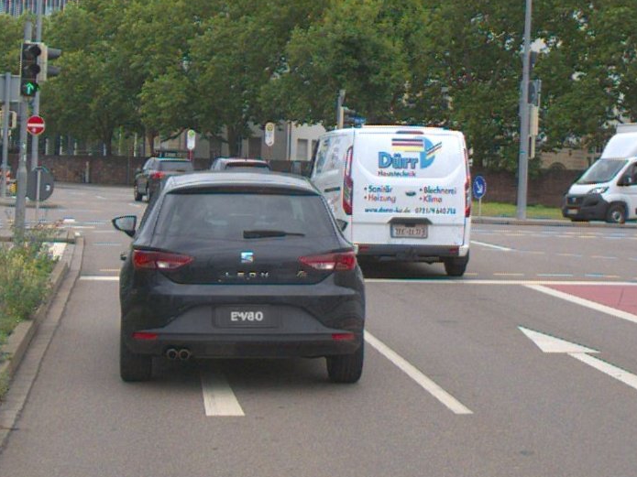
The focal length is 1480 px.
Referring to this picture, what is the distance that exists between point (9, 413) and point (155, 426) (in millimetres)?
1013

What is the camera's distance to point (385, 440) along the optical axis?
341 inches

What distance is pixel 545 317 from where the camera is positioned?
1575 centimetres

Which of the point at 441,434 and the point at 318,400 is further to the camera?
the point at 318,400

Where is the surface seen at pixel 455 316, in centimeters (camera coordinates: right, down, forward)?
(143, 77, 1568)

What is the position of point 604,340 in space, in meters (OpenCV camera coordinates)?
(2.64, 0.89, 13.80)

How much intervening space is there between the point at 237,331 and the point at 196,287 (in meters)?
0.38

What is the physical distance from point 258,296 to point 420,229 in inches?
403

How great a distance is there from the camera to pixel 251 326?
952 cm

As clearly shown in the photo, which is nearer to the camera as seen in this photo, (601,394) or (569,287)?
(601,394)

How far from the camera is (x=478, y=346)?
42.8ft

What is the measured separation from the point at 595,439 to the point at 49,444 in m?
3.15

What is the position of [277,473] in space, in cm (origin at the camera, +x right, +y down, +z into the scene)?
(-22, 116, 772)

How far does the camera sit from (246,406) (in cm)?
970

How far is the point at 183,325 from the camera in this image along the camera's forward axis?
9375 mm

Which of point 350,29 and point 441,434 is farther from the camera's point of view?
point 350,29

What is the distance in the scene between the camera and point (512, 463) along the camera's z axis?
8.08m

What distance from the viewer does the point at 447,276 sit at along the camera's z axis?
2124 centimetres

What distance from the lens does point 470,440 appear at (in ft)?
28.6

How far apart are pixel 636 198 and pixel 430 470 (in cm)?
3906

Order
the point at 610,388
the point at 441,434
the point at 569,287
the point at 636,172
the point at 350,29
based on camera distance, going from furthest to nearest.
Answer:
the point at 350,29 > the point at 636,172 > the point at 569,287 > the point at 610,388 > the point at 441,434

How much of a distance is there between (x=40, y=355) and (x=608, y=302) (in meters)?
7.79

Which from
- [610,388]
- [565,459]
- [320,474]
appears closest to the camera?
[320,474]
